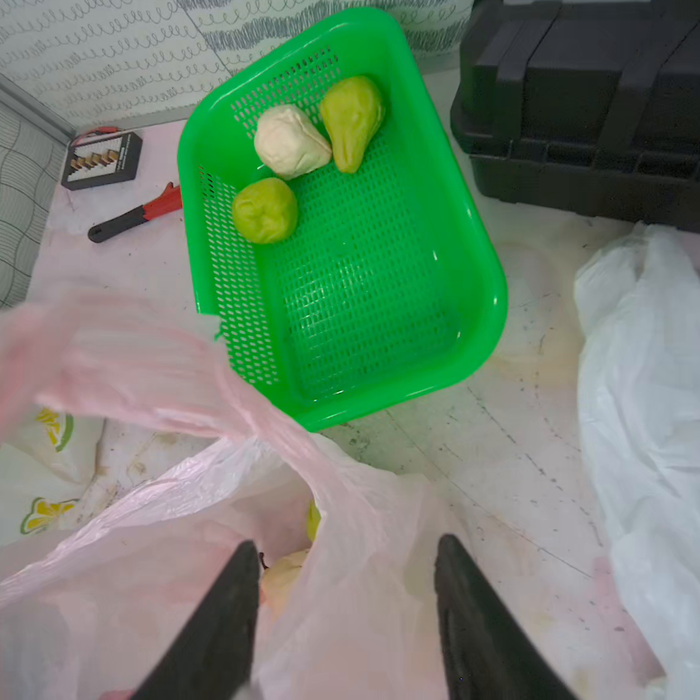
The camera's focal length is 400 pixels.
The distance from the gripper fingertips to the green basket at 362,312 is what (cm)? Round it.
Around 34 centimetres, I'd say.
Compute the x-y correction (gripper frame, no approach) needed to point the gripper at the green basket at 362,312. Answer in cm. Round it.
It's 2 centimetres right and 8 centimetres down in the gripper's frame.
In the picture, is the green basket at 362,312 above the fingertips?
Yes.
